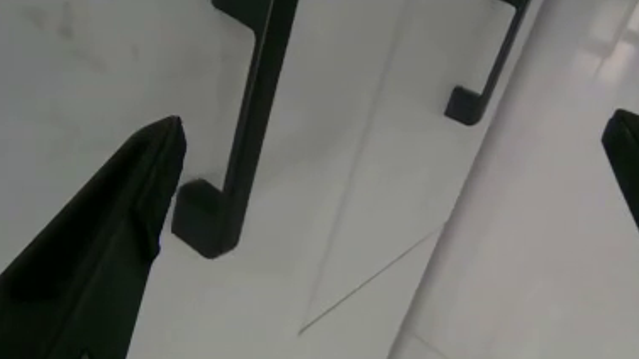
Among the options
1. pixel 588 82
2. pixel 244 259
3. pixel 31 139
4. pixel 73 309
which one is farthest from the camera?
pixel 588 82

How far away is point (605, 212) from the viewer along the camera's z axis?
49.1 centimetres

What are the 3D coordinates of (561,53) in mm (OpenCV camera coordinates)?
(214, -111, 473)

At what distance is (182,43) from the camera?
146mm

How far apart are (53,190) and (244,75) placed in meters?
0.06

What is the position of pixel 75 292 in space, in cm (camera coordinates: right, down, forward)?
(-3.4, 1.6, 8.0)

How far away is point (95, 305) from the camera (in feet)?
0.28

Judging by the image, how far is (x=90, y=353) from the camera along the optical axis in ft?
0.28

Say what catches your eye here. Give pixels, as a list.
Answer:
- handle (253, 93)

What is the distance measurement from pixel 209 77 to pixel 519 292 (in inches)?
19.39

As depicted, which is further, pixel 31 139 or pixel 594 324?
pixel 594 324

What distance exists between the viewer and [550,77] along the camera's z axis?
0.48 metres

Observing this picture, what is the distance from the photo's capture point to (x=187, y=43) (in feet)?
0.48

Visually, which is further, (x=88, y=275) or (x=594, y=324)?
(x=594, y=324)

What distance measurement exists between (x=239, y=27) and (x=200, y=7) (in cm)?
1.5

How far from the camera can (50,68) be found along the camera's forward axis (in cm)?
12.5

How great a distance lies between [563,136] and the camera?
0.49 metres

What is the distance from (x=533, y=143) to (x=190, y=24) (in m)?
0.44
